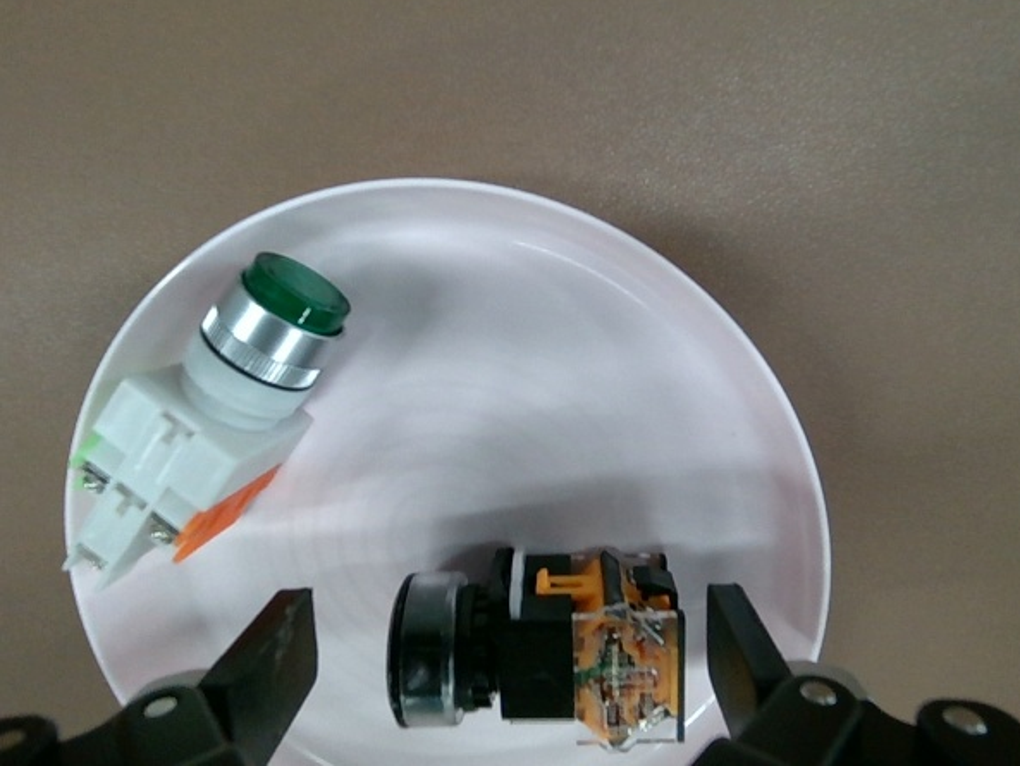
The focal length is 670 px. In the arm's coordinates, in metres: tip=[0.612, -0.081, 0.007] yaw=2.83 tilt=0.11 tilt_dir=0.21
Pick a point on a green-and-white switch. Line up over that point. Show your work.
Green-and-white switch: pixel (207, 422)
Where the gripper would land: (510, 598)
Offset right in the picture: about -0.060 m
Offset up in the picture: about 0.050 m
Picture right, in the arm's axes = (cos(yaw), sin(yaw)) = (cos(2.83), sin(2.83)) = (-0.952, 0.307)
Picture up, in the arm's axes = (-sin(yaw), cos(yaw)) = (-0.307, -0.952)
Move = offset right * picture right + offset up * picture up = -0.060 * (-0.952, 0.307) + 0.050 * (-0.307, -0.952) = (0.042, -0.066) m
New position = tip + move = (0.612, -0.081) + (0.042, -0.066) = (0.654, -0.147) m
Distance to move = sqrt(0.042^2 + (-0.066)^2) = 0.078 m
Already lined up (within 0.02 m)? 0.078 >= 0.02, so no
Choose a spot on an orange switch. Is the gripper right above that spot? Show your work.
Orange switch: pixel (540, 656)
Where the gripper would land: (510, 598)
Offset right in the picture: about 0.009 m
Offset up in the picture: about -0.005 m
Picture right, in the arm's axes = (cos(yaw), sin(yaw)) = (cos(2.83), sin(2.83)) = (-0.952, 0.307)
Picture up, in the arm's axes = (-sin(yaw), cos(yaw)) = (-0.307, -0.952)
Move = offset right * picture right + offset up * picture up = 0.009 * (-0.952, 0.307) + (-0.005) * (-0.307, -0.952) = (-0.007, 0.008) m
New position = tip + move = (0.612, -0.081) + (-0.007, 0.008) = (0.605, -0.073) m
Distance to move = sqrt((-0.007)^2 + 0.008^2) = 0.011 m
Lined up (within 0.02 m)? 0.011 < 0.02, so yes
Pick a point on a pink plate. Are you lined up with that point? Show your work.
Pink plate: pixel (553, 370)
Where the gripper would land: (510, 598)
Offset right in the picture: about 0.010 m
Offset up in the picture: about 0.056 m
Picture right, in the arm's axes = (cos(yaw), sin(yaw)) = (cos(2.83), sin(2.83)) = (-0.952, 0.307)
Picture up, in the arm's axes = (-sin(yaw), cos(yaw)) = (-0.307, -0.952)
Move = offset right * picture right + offset up * picture up = 0.010 * (-0.952, 0.307) + 0.056 * (-0.307, -0.952) = (-0.027, -0.050) m
New position = tip + move = (0.612, -0.081) + (-0.027, -0.050) = (0.585, -0.131) m
Distance to move = sqrt((-0.027)^2 + (-0.050)^2) = 0.057 m
Lined up (within 0.02 m)? 0.057 >= 0.02, so no
